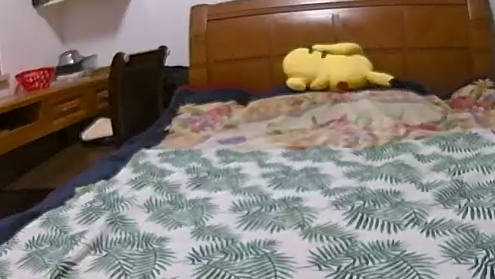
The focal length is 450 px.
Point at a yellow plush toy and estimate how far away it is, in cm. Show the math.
Pixel: (330, 64)
Endpoints: (284, 70), (371, 64)
Apparent span = sqrt((371 - 284)**2 + (70 - 64)**2) = 87 px
Actual span ~ 38.1 cm
Depth = focal length * actual span / apparent span = 450 * 38.1 / 87 = 197.1 cm
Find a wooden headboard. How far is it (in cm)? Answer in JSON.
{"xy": [431, 38], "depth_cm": 195.0}
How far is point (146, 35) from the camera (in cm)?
223.5
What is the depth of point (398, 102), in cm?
168.3
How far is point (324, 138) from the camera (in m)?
1.467
